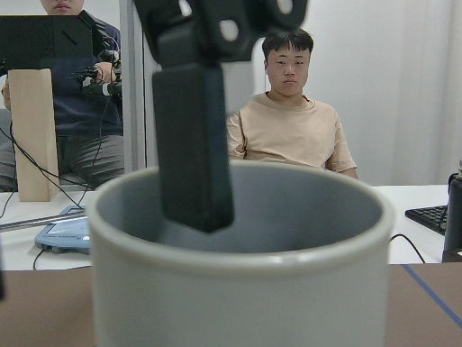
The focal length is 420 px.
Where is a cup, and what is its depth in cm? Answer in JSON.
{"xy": [295, 275], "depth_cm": 8.5}
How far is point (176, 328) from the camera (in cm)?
8.8
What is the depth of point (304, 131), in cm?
166.0
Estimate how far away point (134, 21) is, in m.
0.56
